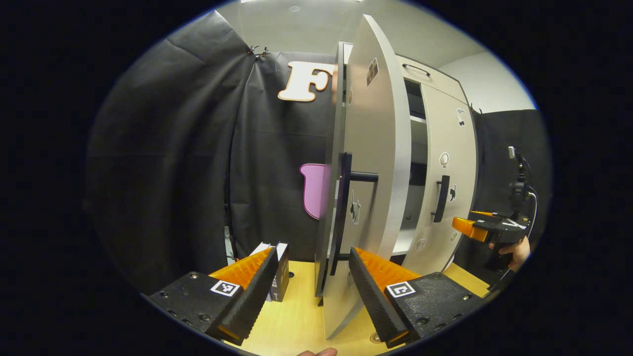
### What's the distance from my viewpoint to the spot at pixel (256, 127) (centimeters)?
66.4 cm

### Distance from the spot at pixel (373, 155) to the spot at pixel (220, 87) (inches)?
26.3 in

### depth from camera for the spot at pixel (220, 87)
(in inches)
17.8 in

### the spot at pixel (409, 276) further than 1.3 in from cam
yes

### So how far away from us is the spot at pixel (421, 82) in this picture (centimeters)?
34.3 cm

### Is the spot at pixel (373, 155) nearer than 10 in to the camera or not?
yes

